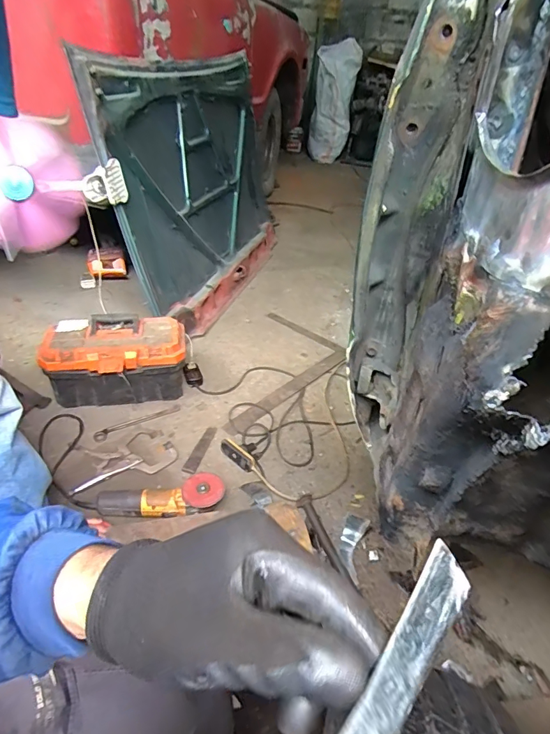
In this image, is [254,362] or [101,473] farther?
[254,362]

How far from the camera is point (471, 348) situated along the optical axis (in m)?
0.256

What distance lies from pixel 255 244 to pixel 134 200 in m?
0.930

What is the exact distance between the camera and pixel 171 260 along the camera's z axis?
159.2cm

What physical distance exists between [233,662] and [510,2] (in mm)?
454

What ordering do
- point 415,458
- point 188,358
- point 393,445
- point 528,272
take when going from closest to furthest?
point 528,272, point 415,458, point 393,445, point 188,358

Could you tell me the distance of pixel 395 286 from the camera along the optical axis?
53.0 centimetres

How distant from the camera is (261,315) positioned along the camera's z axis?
1.859 meters

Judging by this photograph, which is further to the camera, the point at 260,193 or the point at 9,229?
the point at 260,193

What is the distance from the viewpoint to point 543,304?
21.3cm

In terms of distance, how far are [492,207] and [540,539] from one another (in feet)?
1.142

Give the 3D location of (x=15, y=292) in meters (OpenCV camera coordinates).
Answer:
(-1.119, -0.324, 1.885)

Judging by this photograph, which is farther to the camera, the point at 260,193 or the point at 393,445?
the point at 260,193

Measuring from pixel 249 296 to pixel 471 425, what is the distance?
5.785ft

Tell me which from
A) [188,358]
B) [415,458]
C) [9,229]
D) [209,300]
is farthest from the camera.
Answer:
[209,300]

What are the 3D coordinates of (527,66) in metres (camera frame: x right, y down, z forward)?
(0.192, -0.229, 0.333)

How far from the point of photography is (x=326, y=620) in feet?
0.649

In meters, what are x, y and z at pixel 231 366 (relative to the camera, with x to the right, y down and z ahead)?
(-0.156, -0.003, 1.558)

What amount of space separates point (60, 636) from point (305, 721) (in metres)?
0.147

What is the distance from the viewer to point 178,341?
128.2cm

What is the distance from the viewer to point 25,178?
1032mm

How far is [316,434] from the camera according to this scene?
1.316m

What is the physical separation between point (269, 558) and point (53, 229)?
1.172m
